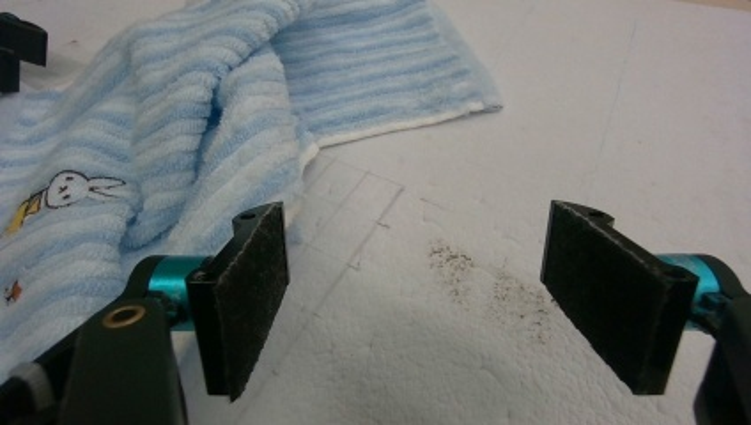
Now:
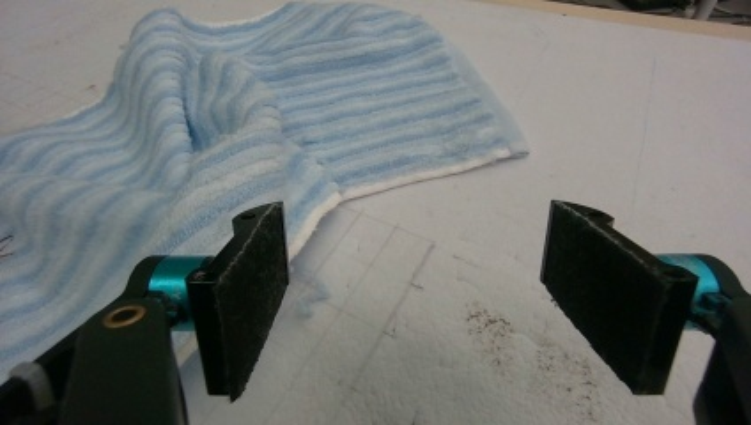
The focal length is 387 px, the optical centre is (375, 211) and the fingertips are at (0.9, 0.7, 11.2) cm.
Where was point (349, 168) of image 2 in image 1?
[324, 118]
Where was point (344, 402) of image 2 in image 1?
[306, 326]
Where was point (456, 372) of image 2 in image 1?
[414, 301]
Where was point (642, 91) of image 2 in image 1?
[619, 52]
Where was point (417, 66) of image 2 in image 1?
[399, 26]
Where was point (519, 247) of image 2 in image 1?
[486, 192]
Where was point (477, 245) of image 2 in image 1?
[445, 189]
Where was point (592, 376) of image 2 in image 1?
[545, 305]
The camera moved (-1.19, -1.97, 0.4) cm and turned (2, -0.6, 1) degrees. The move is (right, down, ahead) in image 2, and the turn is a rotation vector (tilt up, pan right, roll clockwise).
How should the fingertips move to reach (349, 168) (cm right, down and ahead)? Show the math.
Same point in image 1: (324, 118)
Lens distortion: small
Without the rotation = (324, 118) rotated by (-2, 0.6, -1) degrees = (327, 133)
Parallax in y = 133 - 168 = -35 px
Pixels from centre = 133 - 211 = -78 px
Depth = (focal length * move down - pixels from centre * move ahead) / parallax = (387 * (-1.97) - (-78) * 0.4) / (-35) = (-762.39 - (-31.2)) / (-35) = -731.19 / (-35) = 20.9 cm
Right of the camera = (x - centre x) * depth / focal length = (349 - 375) * 20.9 / 387 = -1.4 cm
Down from the camera = (y - centre y) * depth / focal length = (168 - 211) * 20.9 / 387 = -2.3 cm
From the fingertips = (right, down, depth) - fingertips = (-1.4, -2.3, 20.9) - (0.9, 0.7, 11.2) = (-2.3, -3.0, 9.7) cm
Would the fingertips close on that exact spot? no
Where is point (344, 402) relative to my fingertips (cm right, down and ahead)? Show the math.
Same point in image 1: (306, 326)
Lens distortion: small
Without the rotation = (306, 326) rotated by (-2, 0.6, -1) degrees = (312, 342)
Parallax in y = 342 - 402 = -60 px
Pixels from centre = 342 - 211 = 131 px
Depth = (focal length * move down - pixels from centre * move ahead) / parallax = (387 * (-1.97) - 131 * 0.4) / (-60) = (-762.39 - 52.4) / (-60) = -814.79 / (-60) = 13.6 cm
Right of the camera = (x - centre x) * depth / focal length = (344 - 375) * 13.6 / 387 = -1.1 cm
Down from the camera = (y - centre y) * depth / focal length = (402 - 211) * 13.6 / 387 = 6.7 cm
From the fingertips = (right, down, depth) - fingertips = (-1.1, 6.7, 13.6) - (0.9, 0.7, 11.2) = (-2.0, 6.0, 2.4) cm
Would the fingertips close on that exact spot? no
